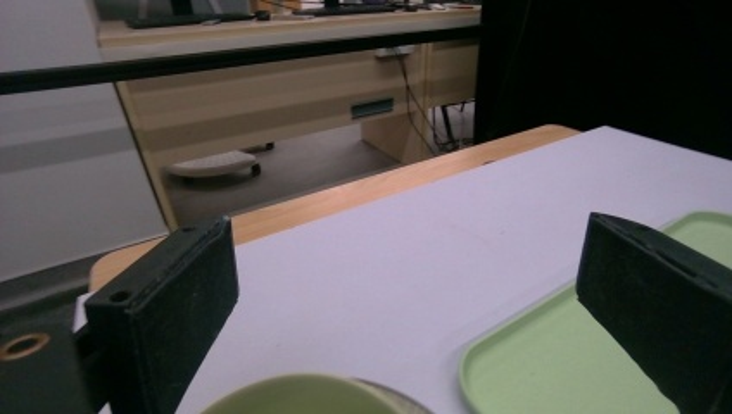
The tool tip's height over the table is 17 centimeters.
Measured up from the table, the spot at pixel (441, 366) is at 0 centimeters.
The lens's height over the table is 23 centimeters.
